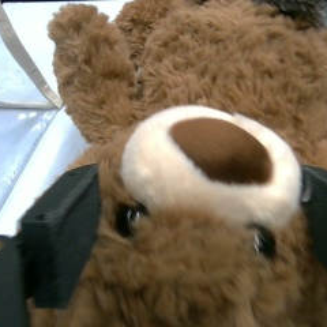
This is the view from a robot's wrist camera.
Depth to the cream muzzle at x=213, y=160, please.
Approx. 92 millimeters.
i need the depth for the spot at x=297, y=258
Approx. 87 millimeters.
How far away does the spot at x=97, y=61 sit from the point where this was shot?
Approx. 173 millimeters.
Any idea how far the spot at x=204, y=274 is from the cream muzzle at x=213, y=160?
Approx. 34 millimeters.
